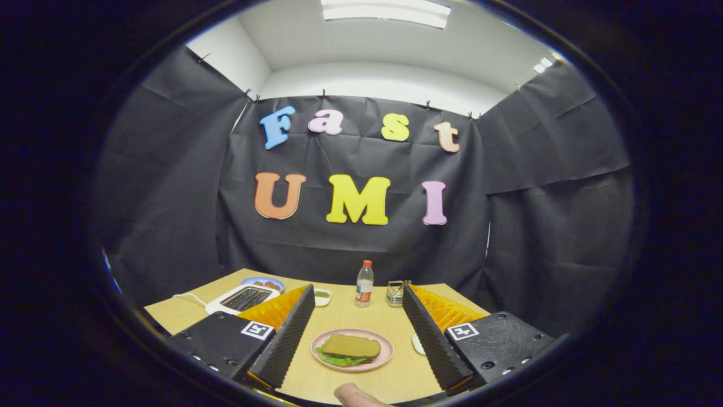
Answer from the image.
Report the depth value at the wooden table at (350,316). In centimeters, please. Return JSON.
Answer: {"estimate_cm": 53.7}
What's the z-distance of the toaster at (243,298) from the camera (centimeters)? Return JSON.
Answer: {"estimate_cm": 30.9}
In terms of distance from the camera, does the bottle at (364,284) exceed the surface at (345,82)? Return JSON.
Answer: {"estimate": false}
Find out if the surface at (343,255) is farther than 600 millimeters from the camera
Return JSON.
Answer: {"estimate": true}
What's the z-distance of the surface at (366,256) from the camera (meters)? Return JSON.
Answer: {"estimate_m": 1.007}
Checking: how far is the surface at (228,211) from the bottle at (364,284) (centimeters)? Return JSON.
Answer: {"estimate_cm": 90.0}
